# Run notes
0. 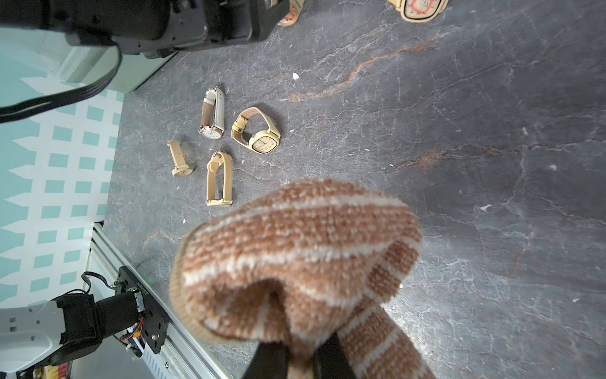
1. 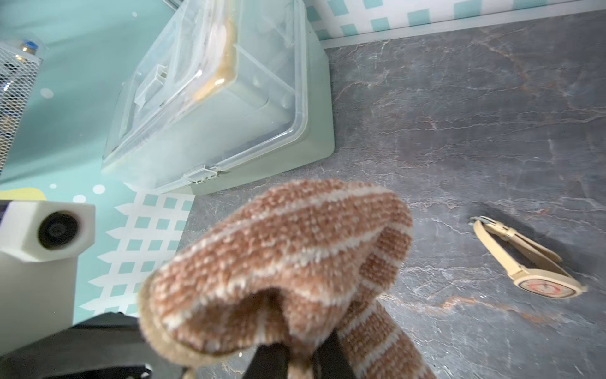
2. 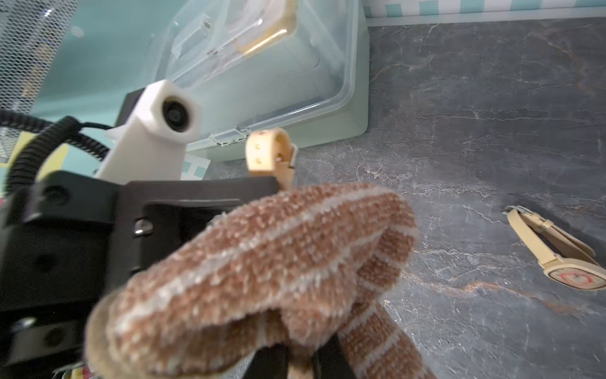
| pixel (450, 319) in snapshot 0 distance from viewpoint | 18.1 cm |
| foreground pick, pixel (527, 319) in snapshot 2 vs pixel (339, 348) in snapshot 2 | pixel (339, 348) in snapshot 2 |
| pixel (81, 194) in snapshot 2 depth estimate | 8.8 cm |
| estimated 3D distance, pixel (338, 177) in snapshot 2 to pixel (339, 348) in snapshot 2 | 30.0 cm |
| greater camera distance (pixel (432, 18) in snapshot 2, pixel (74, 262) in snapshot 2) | pixel (432, 18) in snapshot 2 |
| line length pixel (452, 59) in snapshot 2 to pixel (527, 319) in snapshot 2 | 29.9 cm |
